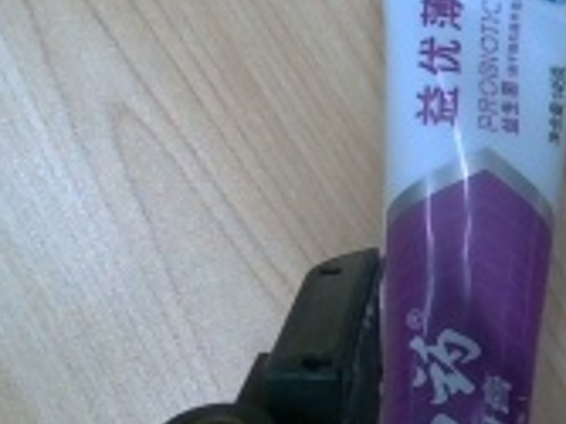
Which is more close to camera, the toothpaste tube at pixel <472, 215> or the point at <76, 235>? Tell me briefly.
the toothpaste tube at pixel <472, 215>

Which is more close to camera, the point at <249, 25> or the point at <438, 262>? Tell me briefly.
the point at <438, 262>

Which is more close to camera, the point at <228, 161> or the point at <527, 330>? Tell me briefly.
the point at <527, 330>

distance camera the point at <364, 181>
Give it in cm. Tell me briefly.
Estimated at 15.8 cm.

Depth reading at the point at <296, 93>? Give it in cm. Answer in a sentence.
I'd say 16.2 cm.

